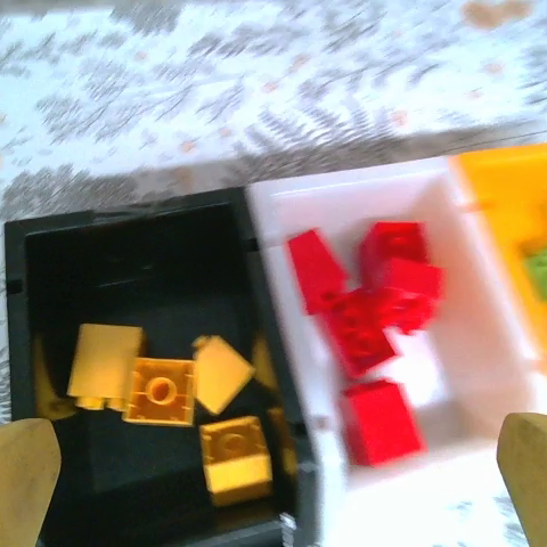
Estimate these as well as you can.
how should u move the fingers to reach the white bin at x=357, y=188 (side, height, depth)
Use millimeters. Approximately 46mm to the right, 7mm up and 173mm forward.
I wonder which is closer to the gripper fingertips, the orange bin at x=539, y=188 or the black bin at x=164, y=256. The black bin sits closer.
